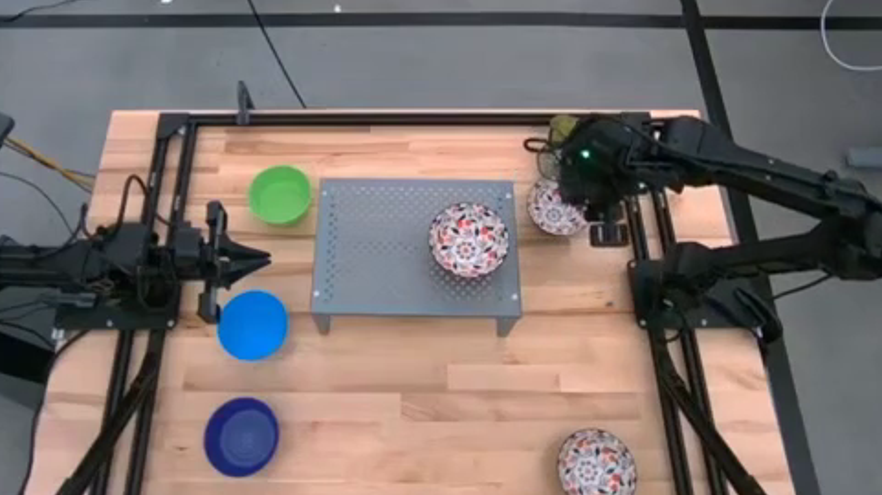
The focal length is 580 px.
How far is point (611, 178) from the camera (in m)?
0.797
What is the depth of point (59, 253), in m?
0.867
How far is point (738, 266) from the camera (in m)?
0.830
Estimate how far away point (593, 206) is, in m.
0.869
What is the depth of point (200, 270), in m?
0.845
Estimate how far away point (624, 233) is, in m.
0.837
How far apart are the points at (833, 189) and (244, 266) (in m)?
0.755
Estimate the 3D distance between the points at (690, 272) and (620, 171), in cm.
23.9
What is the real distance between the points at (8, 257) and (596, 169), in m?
0.866
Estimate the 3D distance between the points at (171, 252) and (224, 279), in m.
0.088
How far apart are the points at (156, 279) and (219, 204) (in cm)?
14.1
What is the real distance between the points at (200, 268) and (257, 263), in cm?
8.0
